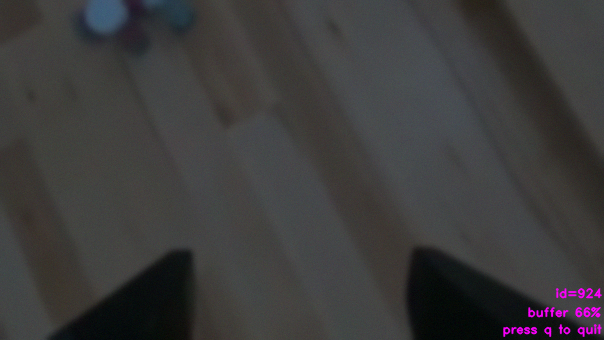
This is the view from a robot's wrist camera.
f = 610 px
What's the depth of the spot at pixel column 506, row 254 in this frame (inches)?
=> 16.1 inches.
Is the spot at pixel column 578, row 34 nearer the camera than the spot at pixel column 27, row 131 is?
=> Yes.
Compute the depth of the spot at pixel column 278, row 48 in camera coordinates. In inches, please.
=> 17.3 inches.
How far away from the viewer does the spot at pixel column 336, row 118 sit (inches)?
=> 16.9 inches.
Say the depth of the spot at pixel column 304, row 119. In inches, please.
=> 17.0 inches.
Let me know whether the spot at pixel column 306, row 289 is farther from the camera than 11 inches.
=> Yes.
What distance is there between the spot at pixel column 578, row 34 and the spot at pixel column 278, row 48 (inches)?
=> 7.5 inches.
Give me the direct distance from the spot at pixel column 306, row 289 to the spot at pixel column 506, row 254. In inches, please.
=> 5.2 inches.
